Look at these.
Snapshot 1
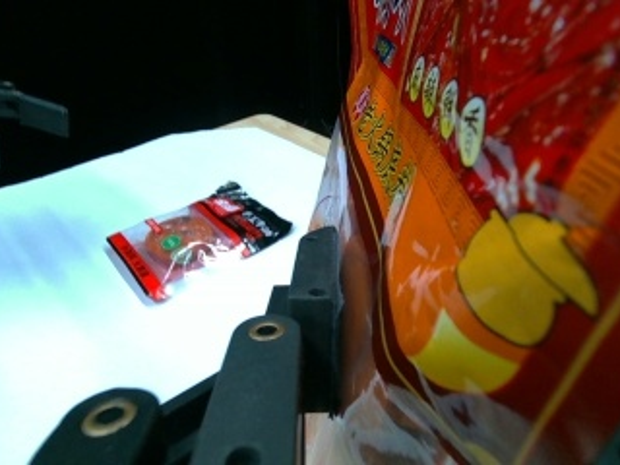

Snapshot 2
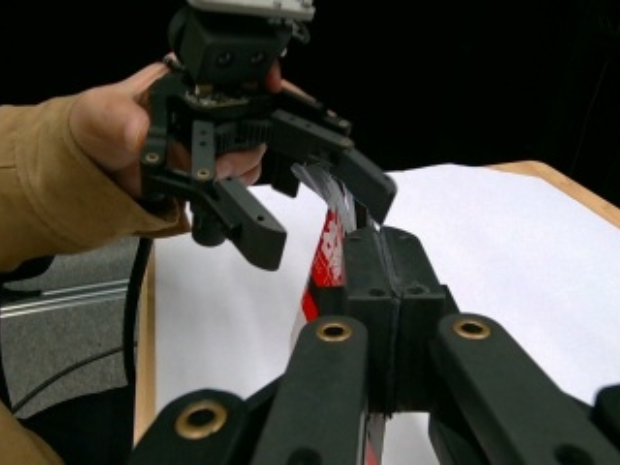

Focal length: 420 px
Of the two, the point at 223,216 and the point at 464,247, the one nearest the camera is the point at 223,216.
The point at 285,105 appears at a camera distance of 244 millimetres.
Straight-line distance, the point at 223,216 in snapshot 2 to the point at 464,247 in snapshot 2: 312 millimetres.
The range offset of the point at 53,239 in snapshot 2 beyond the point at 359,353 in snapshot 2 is 227 millimetres.
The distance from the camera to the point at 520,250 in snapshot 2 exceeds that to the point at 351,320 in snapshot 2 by 351 millimetres.
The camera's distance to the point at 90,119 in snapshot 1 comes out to 1192 millimetres.
